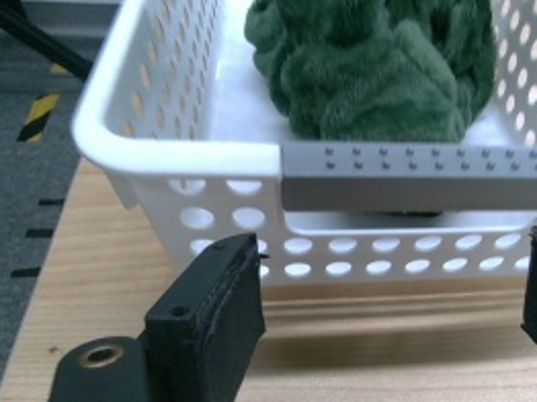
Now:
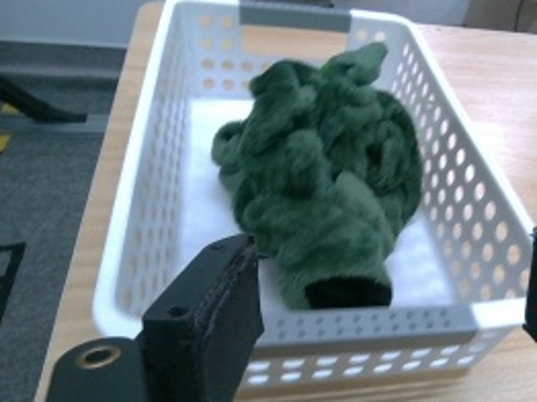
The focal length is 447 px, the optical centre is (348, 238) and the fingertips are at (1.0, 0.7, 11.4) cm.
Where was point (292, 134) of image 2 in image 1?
out of view
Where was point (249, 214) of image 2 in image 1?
[287, 72]
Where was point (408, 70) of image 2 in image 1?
out of view
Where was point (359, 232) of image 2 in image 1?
[426, 95]
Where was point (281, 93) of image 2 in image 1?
out of view
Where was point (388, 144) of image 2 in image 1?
[457, 10]
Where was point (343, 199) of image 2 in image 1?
[406, 45]
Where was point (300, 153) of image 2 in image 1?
out of view
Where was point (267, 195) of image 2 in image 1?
[310, 45]
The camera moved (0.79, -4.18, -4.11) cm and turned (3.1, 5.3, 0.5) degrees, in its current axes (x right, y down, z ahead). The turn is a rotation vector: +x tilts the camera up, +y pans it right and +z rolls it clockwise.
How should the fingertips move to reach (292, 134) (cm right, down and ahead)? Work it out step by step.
In image 1: out of view, so can't triangulate
Depth by eye: about 20.3 cm
Right of the camera = (x - centre x) * depth / focal length = (292 - 348) * 20.3 / 447 = -2.5 cm
Down from the camera = (y - centre y) * depth / focal length = (134 - 238) * 20.3 / 447 = -4.7 cm
From the fingertips = (right, down, depth) - fingertips = (-2.5, -4.7, 20.3) - (1.0, 0.7, 11.4) = (-3.5, -5.4, 8.9) cm
Between the fingers? no
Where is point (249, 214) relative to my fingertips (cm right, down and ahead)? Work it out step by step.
In image 1: (287, 72)
Lens distortion: small
Without the rotation = (287, 72) rotated by (-3.1, -5.3, -0.5) degrees = (244, 97)
Disparity in y = 97 - 214 = -117 px
Pixels from centre = 97 - 238 = -141 px
Depth = (focal length * move down - pixels from centre * move ahead) / disparity = (447 * (-4.18) - (-141) * (-4.11)) / (-117) = (-1868.46 - 579.51) / (-117) = -2447.97 / (-117) = 20.9 cm
Right of the camera = (x - centre x) * depth / focal length = (249 - 348) * 20.9 / 447 = -4.6 cm
Down from the camera = (y - centre y) * depth / focal length = (214 - 238) * 20.9 / 447 = -1.1 cm
From the fingertips = (right, down, depth) - fingertips = (-4.6, -1.1, 20.9) - (1.0, 0.7, 11.4) = (-5.6, -1.8, 9.5) cm
Between the fingers? no
